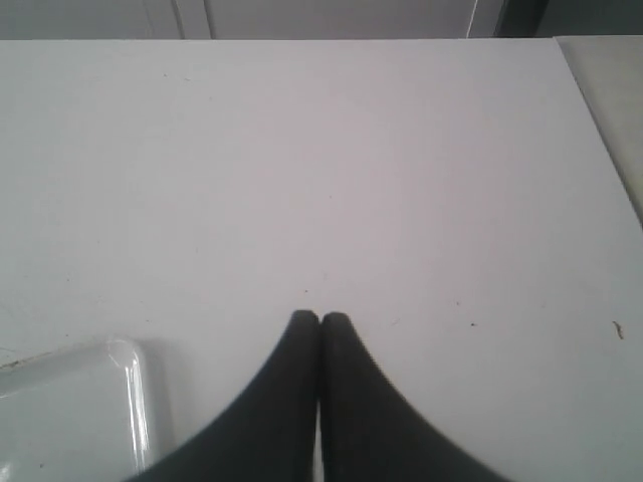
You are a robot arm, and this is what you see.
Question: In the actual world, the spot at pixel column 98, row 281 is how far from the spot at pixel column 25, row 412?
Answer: The straight-line distance between the spot at pixel column 98, row 281 and the spot at pixel column 25, row 412 is 104 mm.

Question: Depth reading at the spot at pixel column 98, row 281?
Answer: The scene depth at the spot at pixel column 98, row 281 is 402 mm.

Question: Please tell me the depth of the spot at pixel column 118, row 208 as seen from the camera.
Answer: The photo places the spot at pixel column 118, row 208 at a depth of 447 mm.

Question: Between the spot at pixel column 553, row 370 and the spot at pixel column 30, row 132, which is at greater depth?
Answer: Of the pair the spot at pixel column 553, row 370 and the spot at pixel column 30, row 132, the one farther out is the spot at pixel column 30, row 132.

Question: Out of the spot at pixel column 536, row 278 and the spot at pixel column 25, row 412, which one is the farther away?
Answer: Of the spot at pixel column 536, row 278 and the spot at pixel column 25, row 412, the more distant from the viewpoint is the spot at pixel column 536, row 278.

